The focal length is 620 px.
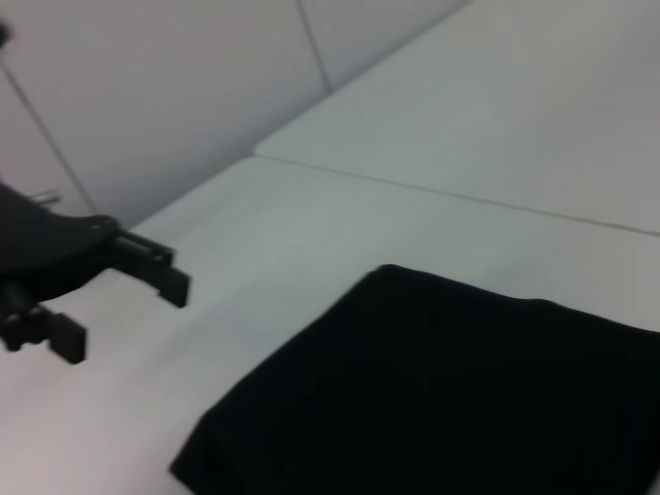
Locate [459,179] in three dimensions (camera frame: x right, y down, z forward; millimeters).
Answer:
(121, -68, 614)

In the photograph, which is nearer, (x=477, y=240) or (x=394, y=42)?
(x=477, y=240)

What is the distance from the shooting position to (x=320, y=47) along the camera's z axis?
94.5cm

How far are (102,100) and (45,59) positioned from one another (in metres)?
0.078

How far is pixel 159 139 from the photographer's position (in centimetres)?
84.6

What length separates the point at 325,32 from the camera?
943mm

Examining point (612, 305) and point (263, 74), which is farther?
point (263, 74)

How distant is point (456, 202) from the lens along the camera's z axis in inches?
22.88

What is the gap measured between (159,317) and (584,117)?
46.2 cm

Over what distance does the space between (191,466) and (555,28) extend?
0.732m

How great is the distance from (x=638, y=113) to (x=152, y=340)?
50.0cm

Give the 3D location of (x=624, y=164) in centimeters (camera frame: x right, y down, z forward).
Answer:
(24.4, -7.2, 53.4)

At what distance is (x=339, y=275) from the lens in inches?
21.69

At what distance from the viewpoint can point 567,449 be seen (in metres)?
0.320

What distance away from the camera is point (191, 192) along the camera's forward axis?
2.787ft

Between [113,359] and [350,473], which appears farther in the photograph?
[113,359]

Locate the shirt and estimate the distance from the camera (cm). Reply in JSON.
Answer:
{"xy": [465, 392], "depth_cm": 36.9}

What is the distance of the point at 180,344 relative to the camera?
0.554 metres
